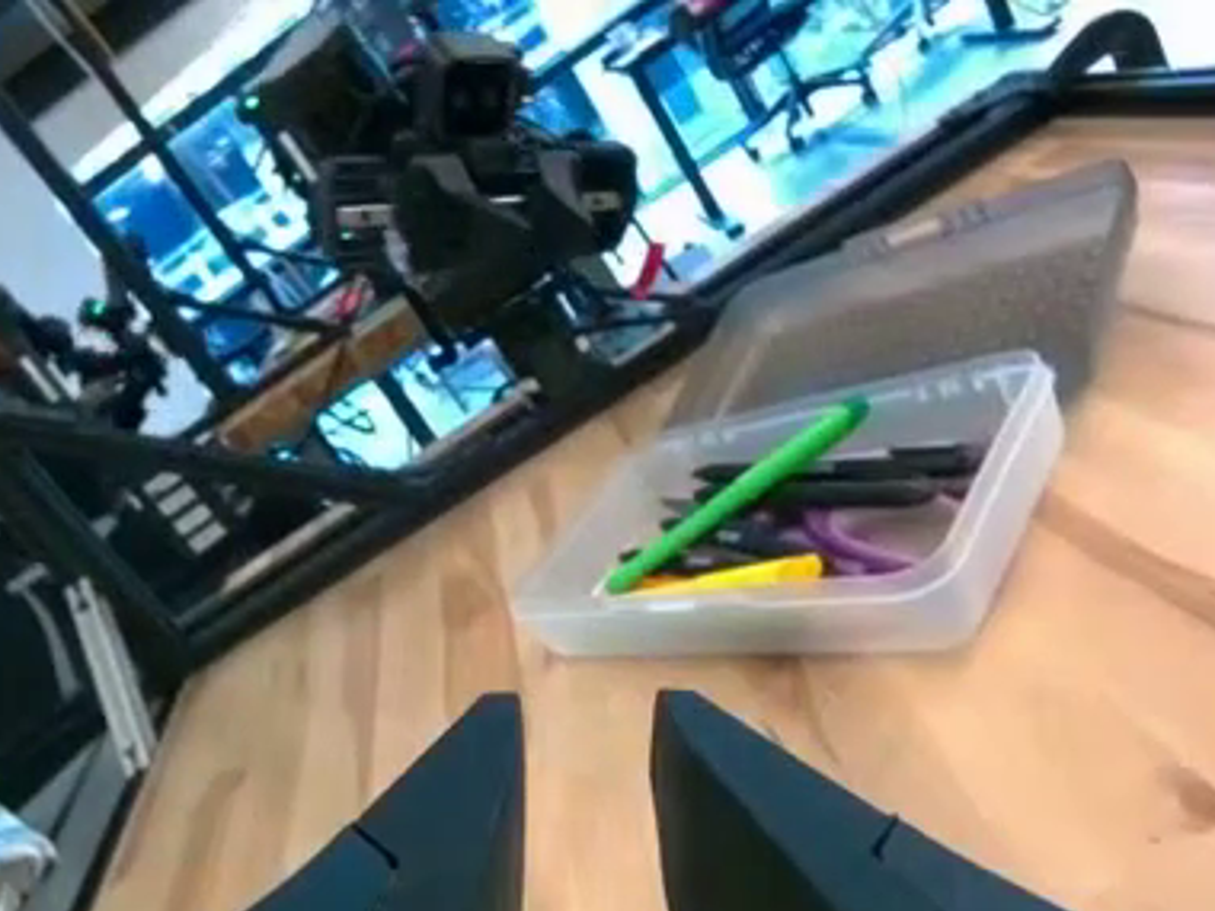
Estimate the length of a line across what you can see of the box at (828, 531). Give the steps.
Physical span ≈ 23.0 cm
Edges: (515, 597), (1044, 486)
Apparent span = √((1044 - 515)² + (597 - 486)²) = 541 px
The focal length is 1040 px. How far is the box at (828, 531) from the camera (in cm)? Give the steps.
Distance from the camera = focal length · physical span / apparent span = 1040 · 23.0 / 541 = 44.2 cm
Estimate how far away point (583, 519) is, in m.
0.526
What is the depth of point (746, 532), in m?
0.455
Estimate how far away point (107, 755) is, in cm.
75.6
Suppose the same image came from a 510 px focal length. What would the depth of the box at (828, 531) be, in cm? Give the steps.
Distance from the camera = focal length · physical span / apparent span = 510 · 23.0 / 541 = 21.7 cm
